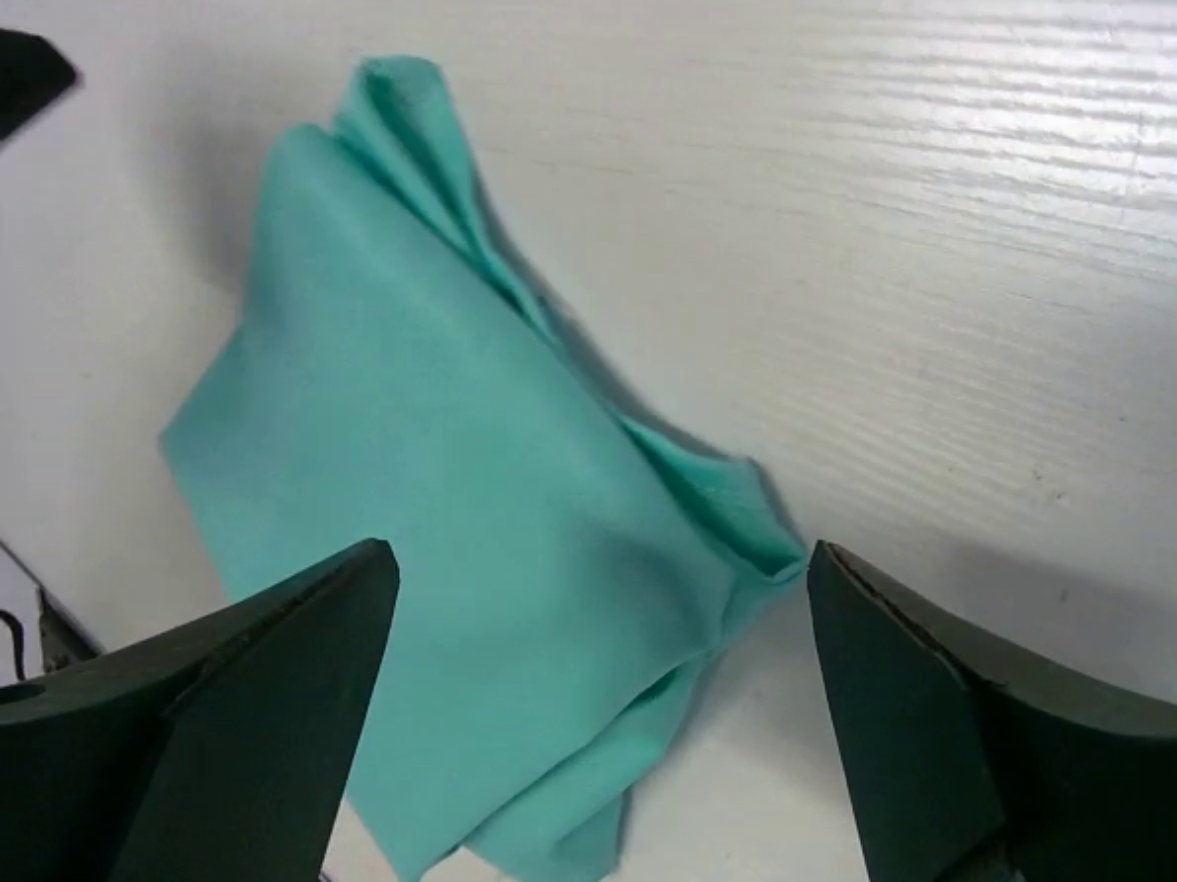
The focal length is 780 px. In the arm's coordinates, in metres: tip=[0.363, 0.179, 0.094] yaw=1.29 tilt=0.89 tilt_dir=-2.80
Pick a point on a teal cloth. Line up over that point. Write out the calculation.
Teal cloth: at (398, 398)
Where the gripper would land: (773, 490)
Gap right in the picture ≈ -0.118 m
Gap up in the picture ≈ 0.020 m
Picture right, in the arm's axes = (cos(yaw), sin(yaw)) = (cos(1.29), sin(1.29)) = (0.277, 0.961)
Picture up, in the arm's axes = (-sin(yaw), cos(yaw)) = (-0.961, 0.277)
Move = gap right * picture right + gap up * picture up = -0.118 * (0.277, 0.961) + 0.020 * (-0.961, 0.277) = (-0.052, -0.108) m
Target = tip + move = (0.363, 0.179) + (-0.052, -0.108) = (0.311, 0.071) m
Length of the move = sqrt((-0.052)^2 + (-0.108)^2) = 0.120 m
Already lined up (within 0.02 m)? 0.120 >= 0.02, so no
